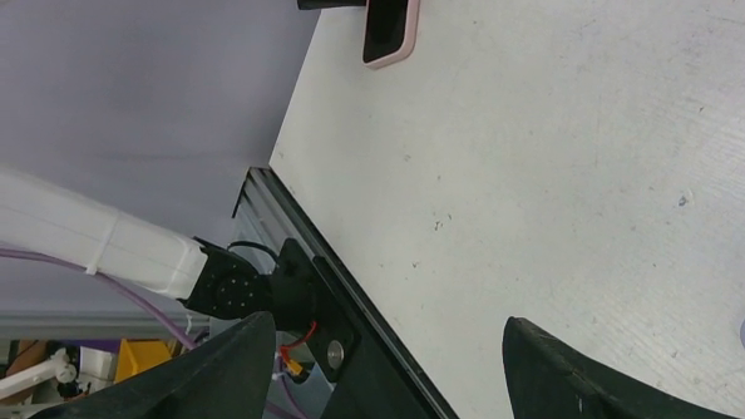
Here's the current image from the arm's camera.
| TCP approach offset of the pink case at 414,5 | 0.417 m |
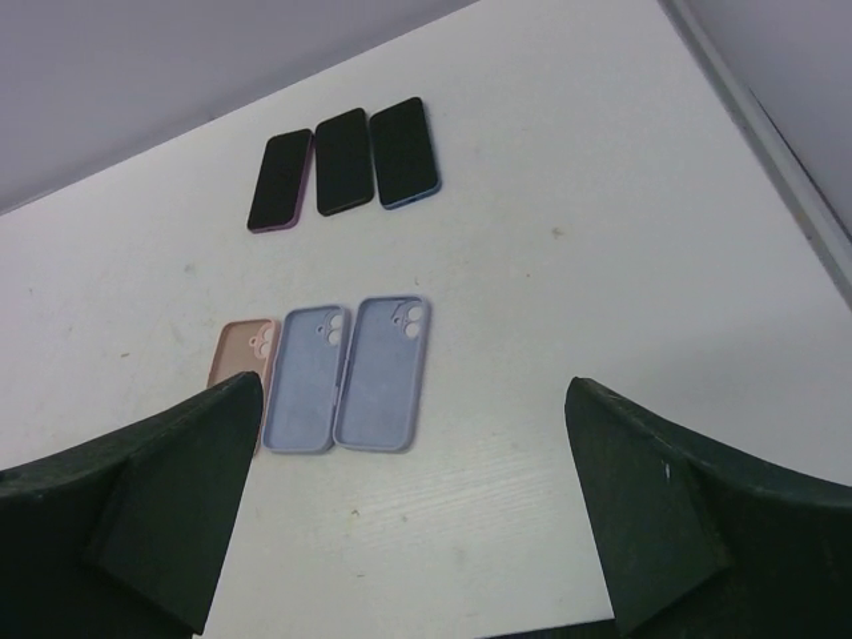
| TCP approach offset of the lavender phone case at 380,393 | 0.177 m |
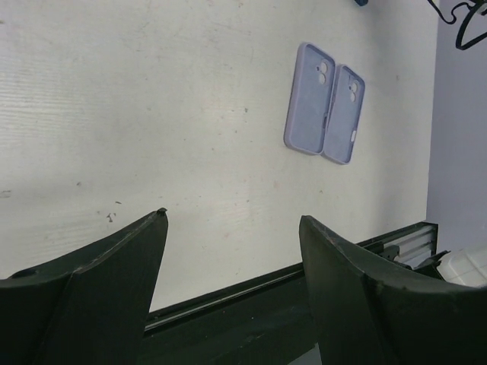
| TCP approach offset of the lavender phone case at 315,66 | 0.334 m |
